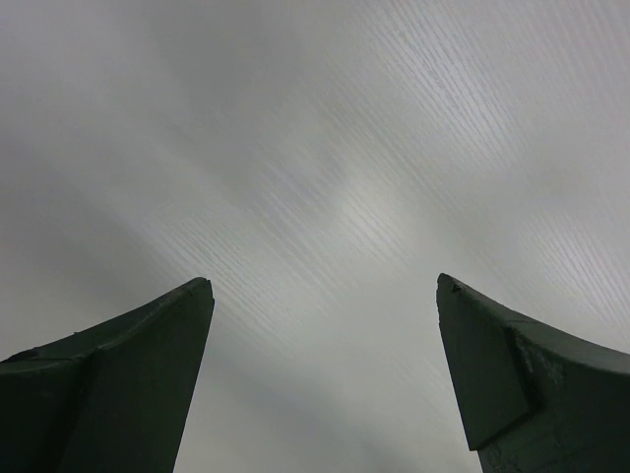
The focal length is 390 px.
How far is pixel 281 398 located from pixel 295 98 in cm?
20.5

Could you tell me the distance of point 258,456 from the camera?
0.963ft

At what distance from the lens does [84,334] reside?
90mm

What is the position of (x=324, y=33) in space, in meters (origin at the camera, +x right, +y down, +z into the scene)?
(0.002, -0.108, 0.202)

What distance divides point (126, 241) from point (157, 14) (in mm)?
123

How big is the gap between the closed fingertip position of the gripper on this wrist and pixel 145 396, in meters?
0.073

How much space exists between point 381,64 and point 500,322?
16.5 centimetres

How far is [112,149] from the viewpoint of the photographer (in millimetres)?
206

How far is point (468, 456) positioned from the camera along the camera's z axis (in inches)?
12.93

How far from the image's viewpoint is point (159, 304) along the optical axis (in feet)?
0.365

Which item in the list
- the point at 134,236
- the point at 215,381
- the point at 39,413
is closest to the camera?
the point at 39,413

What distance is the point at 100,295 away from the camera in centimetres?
23.2

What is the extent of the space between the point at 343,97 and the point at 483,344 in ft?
0.517

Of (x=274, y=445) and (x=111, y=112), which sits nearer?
(x=111, y=112)

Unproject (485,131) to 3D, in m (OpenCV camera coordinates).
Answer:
(0.101, -0.064, 0.234)

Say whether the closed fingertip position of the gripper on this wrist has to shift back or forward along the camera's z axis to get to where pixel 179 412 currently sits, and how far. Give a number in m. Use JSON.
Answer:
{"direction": "back", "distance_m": 0.033}

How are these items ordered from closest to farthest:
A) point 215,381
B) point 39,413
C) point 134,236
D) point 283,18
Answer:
point 39,413
point 283,18
point 134,236
point 215,381

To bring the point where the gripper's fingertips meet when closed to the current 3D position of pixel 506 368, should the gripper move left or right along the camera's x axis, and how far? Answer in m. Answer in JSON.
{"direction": "right", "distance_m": 0.043}

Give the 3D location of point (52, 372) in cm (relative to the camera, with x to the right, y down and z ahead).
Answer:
(-4.4, 2.2, 6.3)

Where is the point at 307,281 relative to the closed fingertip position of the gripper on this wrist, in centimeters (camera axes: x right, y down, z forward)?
(-0.9, 0.9, 10.0)

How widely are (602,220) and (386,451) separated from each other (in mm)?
241

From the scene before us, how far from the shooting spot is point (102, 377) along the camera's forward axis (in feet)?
0.251

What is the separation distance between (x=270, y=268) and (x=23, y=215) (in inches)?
5.53

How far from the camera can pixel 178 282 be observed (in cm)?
23.7

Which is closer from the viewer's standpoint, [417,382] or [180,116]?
[180,116]

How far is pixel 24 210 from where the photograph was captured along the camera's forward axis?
209 mm

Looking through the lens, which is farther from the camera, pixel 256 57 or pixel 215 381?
pixel 215 381
